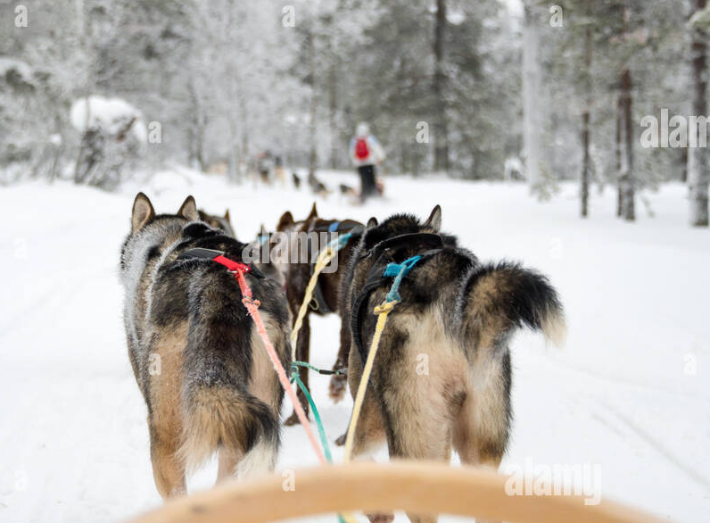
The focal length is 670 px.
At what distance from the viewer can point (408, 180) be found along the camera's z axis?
95.3 ft

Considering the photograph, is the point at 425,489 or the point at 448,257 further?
the point at 448,257

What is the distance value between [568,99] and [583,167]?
73.9 inches

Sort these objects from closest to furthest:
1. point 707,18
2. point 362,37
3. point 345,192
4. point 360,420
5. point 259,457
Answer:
point 259,457 < point 360,420 < point 707,18 < point 345,192 < point 362,37

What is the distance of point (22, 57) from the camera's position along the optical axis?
19204 mm

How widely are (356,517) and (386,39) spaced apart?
30241 millimetres

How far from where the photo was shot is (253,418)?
2.64 m

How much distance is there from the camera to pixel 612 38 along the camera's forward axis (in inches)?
648

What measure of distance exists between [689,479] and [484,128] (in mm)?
28028

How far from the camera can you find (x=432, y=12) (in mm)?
31563

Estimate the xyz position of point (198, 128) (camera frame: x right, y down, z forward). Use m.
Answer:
(-9.48, -7.96, 40.02)

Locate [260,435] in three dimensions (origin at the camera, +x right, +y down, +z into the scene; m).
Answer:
(-0.38, 0.69, 2.61)

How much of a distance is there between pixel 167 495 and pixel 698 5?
50.7ft

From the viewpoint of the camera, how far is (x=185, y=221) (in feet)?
15.6

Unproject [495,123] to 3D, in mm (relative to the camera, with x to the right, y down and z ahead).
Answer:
(6346, -6286, 31868)

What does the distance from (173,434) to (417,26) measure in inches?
1216

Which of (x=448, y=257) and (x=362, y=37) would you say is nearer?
(x=448, y=257)

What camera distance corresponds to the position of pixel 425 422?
318 centimetres

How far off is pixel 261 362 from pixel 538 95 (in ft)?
69.4

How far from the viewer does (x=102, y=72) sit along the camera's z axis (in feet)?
73.8

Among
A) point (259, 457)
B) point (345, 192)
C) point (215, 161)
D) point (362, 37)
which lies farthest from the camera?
point (215, 161)

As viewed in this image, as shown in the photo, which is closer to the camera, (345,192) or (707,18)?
(707,18)

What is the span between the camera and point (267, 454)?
8.48 ft
